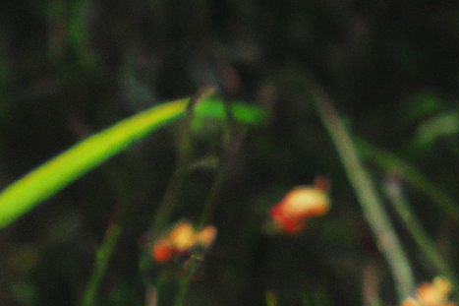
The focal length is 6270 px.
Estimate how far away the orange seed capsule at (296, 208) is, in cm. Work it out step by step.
Endpoints: (274, 221), (328, 182)
Real size ≈ 3.6 cm
Size in the image = √((328 − 274)² + (221 − 182)²) = 67 px
Depth = focal length × real size / size in the image = 6270 × 3.6 / 67 = 336.9 cm
